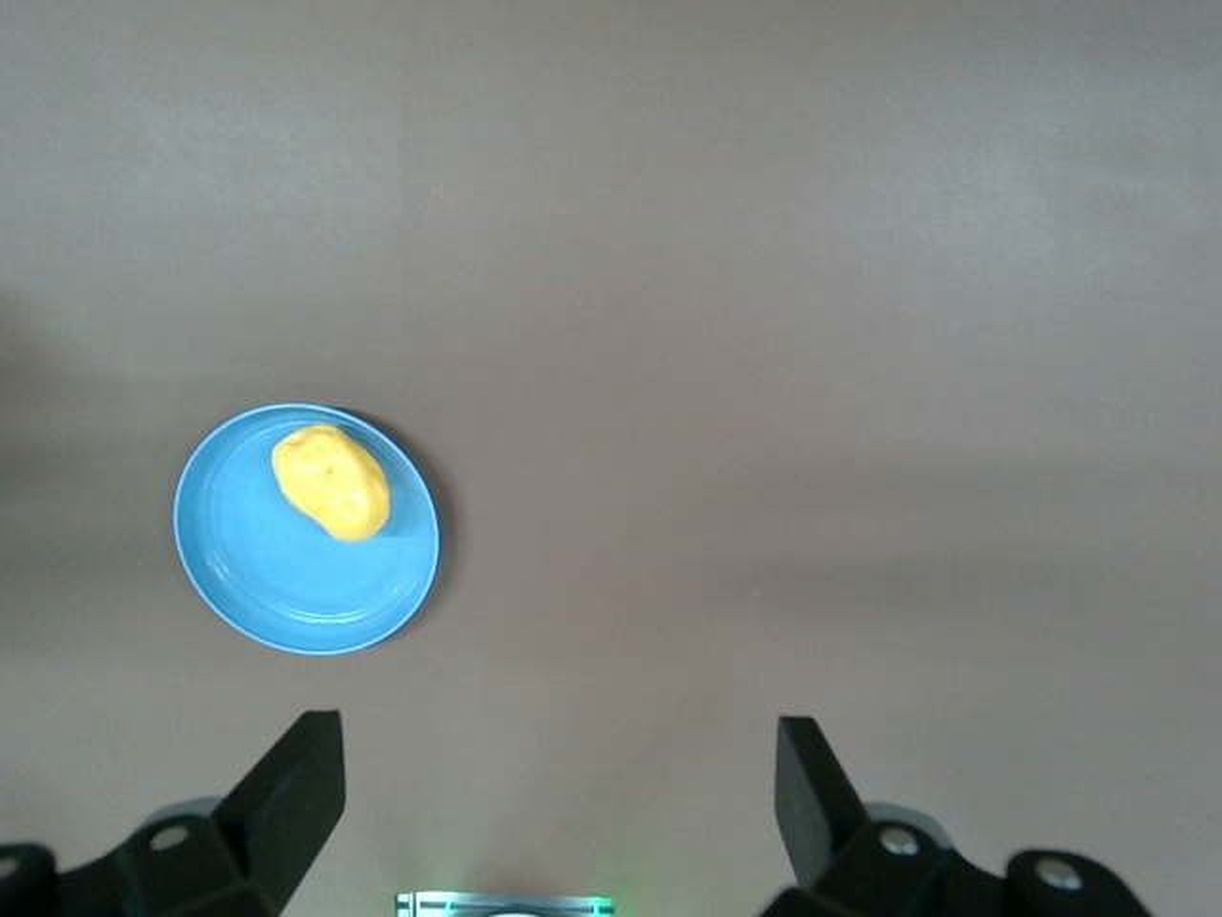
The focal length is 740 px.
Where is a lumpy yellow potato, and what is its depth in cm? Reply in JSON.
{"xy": [329, 476], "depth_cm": 51.2}
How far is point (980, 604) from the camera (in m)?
0.589
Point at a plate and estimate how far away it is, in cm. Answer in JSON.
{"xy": [302, 591], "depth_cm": 57.8}
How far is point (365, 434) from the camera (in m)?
0.541
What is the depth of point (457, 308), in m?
0.534
